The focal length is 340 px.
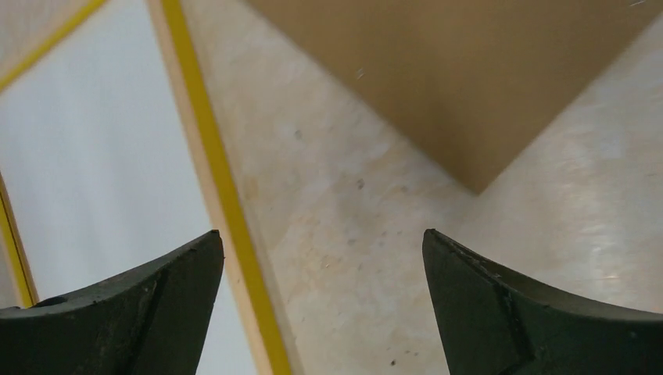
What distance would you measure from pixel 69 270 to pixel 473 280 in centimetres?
42.7

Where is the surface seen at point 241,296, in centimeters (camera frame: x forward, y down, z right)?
(25.6, 8.1, -6.9)

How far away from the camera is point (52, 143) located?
0.348 metres

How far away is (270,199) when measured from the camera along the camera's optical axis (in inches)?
9.97

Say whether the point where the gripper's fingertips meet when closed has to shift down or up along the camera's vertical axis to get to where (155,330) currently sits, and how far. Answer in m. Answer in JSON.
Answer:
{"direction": "down", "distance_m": 0.017}

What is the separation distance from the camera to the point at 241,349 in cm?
27.4

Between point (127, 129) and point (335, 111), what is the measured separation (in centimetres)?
20.0

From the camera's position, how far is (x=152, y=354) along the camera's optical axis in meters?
0.087

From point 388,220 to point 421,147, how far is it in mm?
51

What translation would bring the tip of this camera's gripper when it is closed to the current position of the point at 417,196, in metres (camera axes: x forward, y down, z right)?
(0.060, -0.016, 0.057)

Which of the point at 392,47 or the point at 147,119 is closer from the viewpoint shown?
the point at 392,47

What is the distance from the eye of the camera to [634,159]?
0.165 metres

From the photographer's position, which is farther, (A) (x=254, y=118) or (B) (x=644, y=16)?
(A) (x=254, y=118)

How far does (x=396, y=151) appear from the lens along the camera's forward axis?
0.694 ft

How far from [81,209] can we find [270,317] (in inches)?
9.43

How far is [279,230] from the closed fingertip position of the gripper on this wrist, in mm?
110

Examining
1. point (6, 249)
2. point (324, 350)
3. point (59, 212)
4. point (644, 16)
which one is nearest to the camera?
point (644, 16)

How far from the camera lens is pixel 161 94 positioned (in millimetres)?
280

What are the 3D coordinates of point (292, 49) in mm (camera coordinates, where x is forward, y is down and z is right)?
(232, -97, -27)

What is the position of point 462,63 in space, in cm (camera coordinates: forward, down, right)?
(19.1, -7.2, 7.4)

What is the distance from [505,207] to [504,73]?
0.242ft

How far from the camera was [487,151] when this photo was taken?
7.49 inches

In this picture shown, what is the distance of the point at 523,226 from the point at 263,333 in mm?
193

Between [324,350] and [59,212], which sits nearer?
[324,350]

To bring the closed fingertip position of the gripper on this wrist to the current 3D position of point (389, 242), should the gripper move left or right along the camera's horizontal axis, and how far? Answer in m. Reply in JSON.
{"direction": "right", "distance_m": 0.042}

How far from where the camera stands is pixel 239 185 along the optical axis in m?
0.263

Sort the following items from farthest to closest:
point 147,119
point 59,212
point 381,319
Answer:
point 59,212
point 147,119
point 381,319
